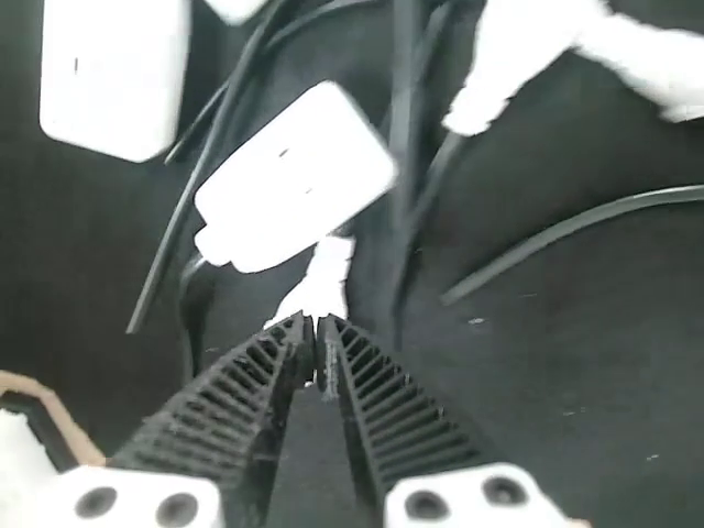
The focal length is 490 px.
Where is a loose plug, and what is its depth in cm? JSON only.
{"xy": [320, 286], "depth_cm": 15.6}
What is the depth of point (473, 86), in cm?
13.0
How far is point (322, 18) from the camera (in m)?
0.129
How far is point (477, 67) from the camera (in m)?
0.129
